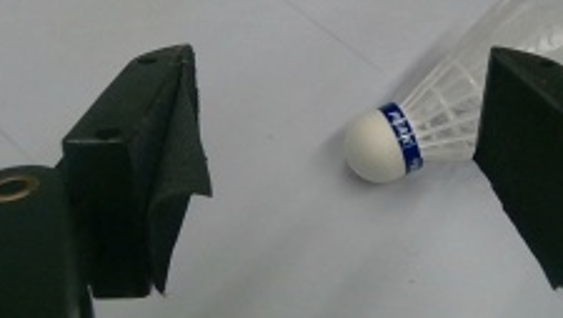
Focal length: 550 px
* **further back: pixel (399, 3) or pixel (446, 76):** Pixel (399, 3).
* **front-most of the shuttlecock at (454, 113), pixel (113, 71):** The shuttlecock at (454, 113).
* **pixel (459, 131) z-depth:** 18 centimeters.
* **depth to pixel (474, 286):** 19 centimeters.
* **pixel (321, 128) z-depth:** 21 centimeters.
